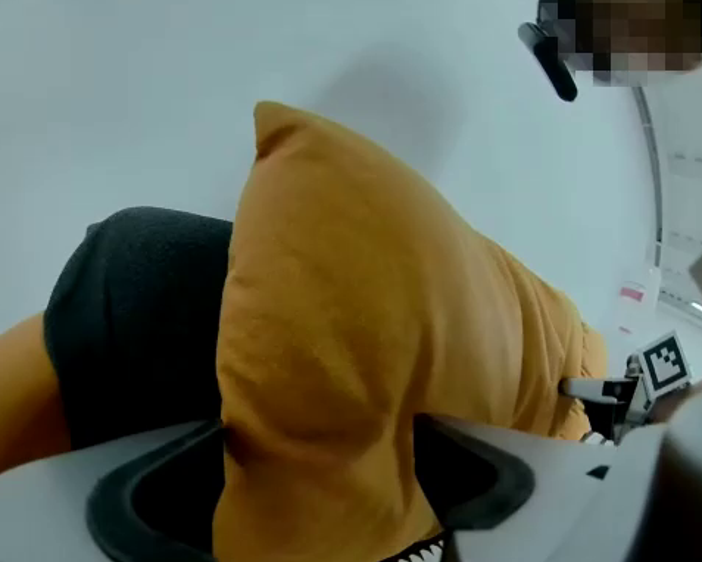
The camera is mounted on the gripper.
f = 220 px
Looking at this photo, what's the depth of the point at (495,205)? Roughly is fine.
15 in
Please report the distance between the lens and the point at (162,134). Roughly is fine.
7 in
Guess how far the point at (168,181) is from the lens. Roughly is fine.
8 in
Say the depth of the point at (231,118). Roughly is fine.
8 in
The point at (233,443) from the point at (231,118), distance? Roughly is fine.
12 in
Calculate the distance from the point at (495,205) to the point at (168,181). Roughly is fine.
20 in
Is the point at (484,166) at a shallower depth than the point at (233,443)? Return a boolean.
false
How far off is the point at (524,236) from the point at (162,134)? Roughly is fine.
25 in
